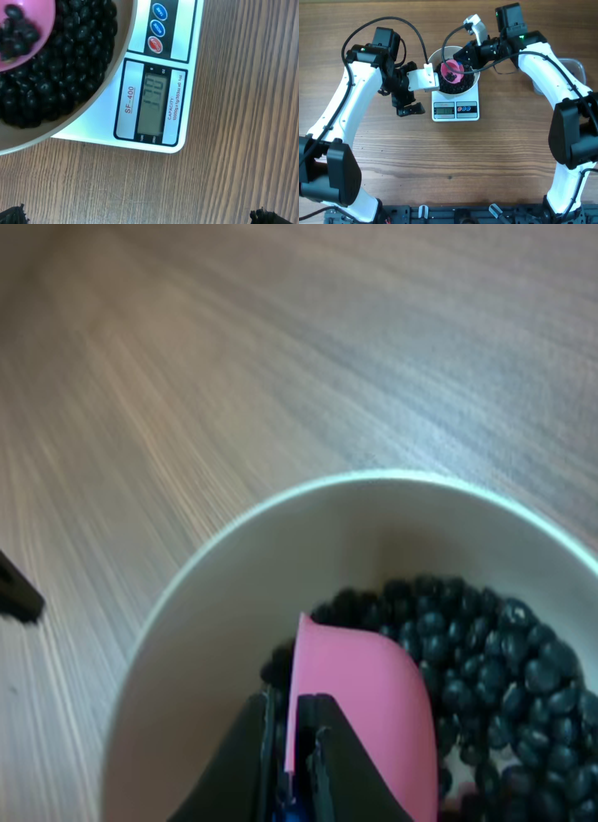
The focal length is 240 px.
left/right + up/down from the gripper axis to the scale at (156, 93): 0.9 cm right; 1.4 cm up
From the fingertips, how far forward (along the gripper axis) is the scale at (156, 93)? 12.9 cm
